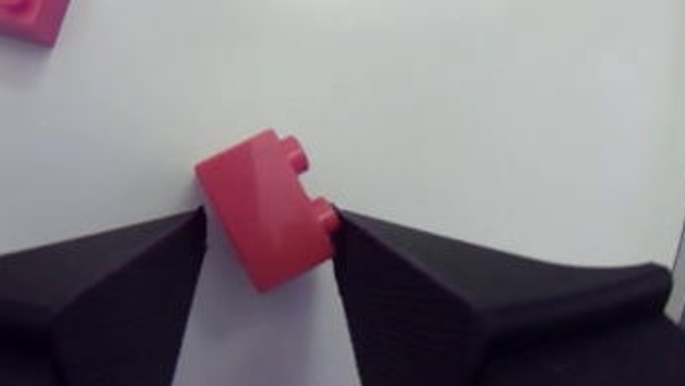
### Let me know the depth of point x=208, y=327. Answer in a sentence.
Measured from the camera, point x=208, y=327 is 12.1 centimetres away.

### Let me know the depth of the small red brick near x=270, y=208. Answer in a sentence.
Measured from the camera, the small red brick near x=270, y=208 is 9.8 centimetres away.

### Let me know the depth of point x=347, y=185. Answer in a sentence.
Measured from the camera, point x=347, y=185 is 13.2 centimetres away.

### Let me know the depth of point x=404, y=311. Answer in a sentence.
Measured from the camera, point x=404, y=311 is 6.7 centimetres away.

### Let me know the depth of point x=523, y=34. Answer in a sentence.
Measured from the camera, point x=523, y=34 is 15.3 centimetres away.

